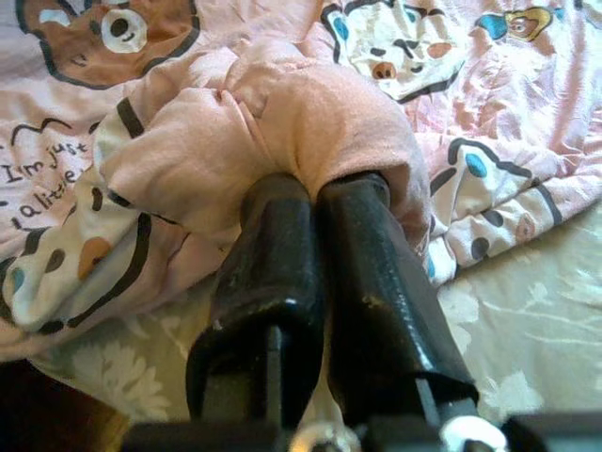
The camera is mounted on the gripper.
- depth of the surface at column 474, row 74
Give it in m.
- 0.462 m
- Pick the farther one: the surface at column 148, row 291 or the surface at column 354, row 135.
- the surface at column 148, row 291
- Depth of the surface at column 390, row 93 from the viewer in m?
- 0.433 m
